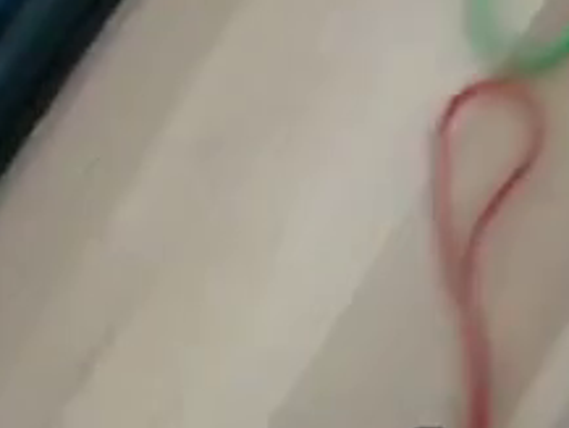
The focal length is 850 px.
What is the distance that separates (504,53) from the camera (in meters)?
0.21

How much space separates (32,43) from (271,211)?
7.5 centimetres

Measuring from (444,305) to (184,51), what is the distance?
3.84 inches

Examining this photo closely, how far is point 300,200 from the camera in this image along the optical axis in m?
0.22

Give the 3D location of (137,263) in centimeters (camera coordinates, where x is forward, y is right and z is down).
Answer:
(22.4, -3.7, 1.3)

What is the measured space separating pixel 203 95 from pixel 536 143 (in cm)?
8.7

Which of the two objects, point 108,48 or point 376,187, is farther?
point 108,48

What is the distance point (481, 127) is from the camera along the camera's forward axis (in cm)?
20.9

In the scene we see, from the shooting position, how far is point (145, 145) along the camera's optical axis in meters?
0.23

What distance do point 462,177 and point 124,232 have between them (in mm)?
88

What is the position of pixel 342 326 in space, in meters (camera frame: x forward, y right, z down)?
(0.205, 0.014, 0.027)

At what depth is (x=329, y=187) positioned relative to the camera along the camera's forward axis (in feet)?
0.71

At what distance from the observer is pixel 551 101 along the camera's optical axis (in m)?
0.21

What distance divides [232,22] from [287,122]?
3.3 cm

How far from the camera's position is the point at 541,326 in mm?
192

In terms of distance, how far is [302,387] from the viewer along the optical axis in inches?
8.01

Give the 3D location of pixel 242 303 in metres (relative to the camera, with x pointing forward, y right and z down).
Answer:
(0.213, -0.010, 0.022)

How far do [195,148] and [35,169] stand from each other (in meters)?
0.04

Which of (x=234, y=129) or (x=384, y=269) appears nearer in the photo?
(x=384, y=269)

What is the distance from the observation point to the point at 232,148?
226mm

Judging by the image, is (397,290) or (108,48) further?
(108,48)
